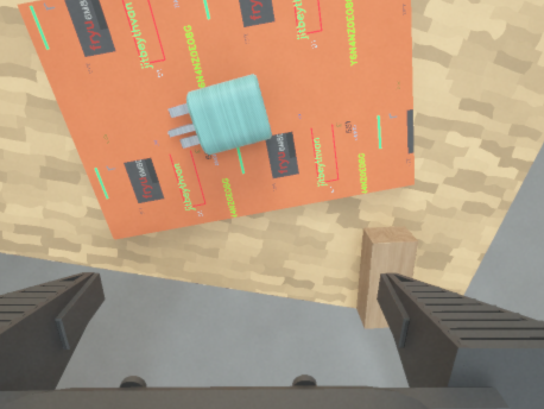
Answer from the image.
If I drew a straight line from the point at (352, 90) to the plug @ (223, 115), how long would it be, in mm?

I get 96 mm.

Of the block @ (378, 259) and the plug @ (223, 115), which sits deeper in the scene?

It would be the block.

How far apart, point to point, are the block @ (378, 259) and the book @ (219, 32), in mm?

I get 206 mm.

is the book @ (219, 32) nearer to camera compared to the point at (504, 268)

yes

